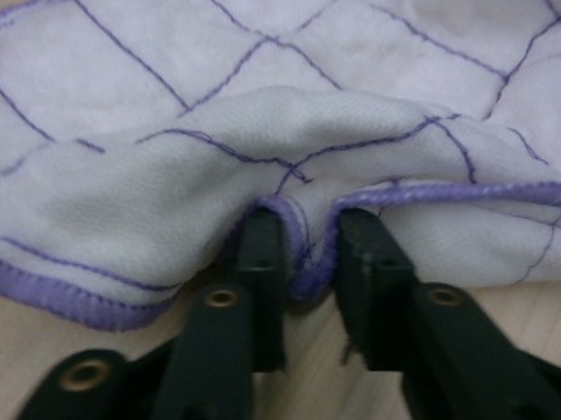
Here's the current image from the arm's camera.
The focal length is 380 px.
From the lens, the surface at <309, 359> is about 0.104 m away.
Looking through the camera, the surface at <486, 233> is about 0.094 m away.
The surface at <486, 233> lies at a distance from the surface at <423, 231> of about 0.015 m.
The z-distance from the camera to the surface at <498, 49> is 0.146 m.
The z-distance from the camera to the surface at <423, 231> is 0.095 m.
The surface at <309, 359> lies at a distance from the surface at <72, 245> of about 0.067 m.
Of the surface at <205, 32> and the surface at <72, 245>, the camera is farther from the surface at <205, 32>.
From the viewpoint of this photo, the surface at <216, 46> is 0.138 m away.
